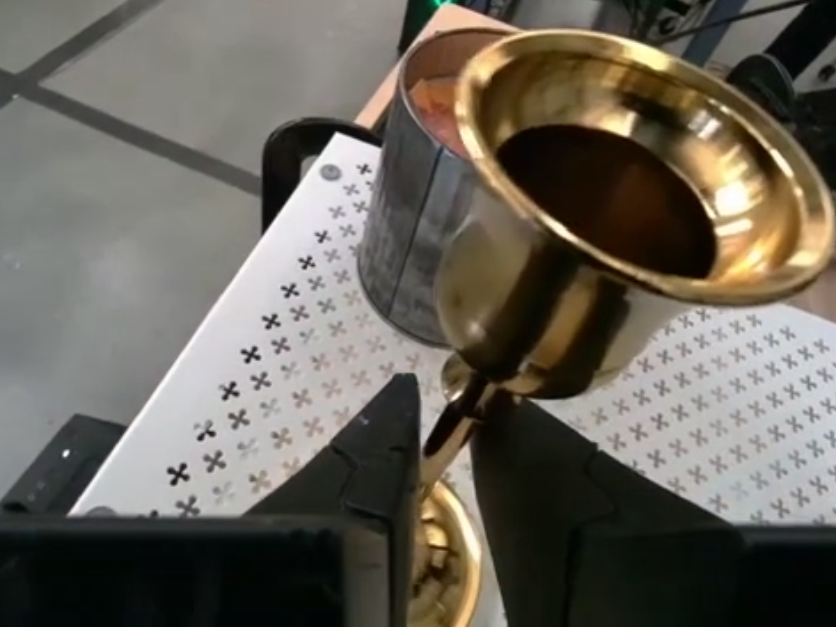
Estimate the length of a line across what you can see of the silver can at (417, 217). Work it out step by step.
Real size ≈ 10.6 cm
Edges: (396, 326), (455, 30)
Size in the image = √((455 - 396)² + (326 - 30)²) = 302 px
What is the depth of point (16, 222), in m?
1.45
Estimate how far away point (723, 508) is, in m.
0.20
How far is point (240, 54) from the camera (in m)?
2.03
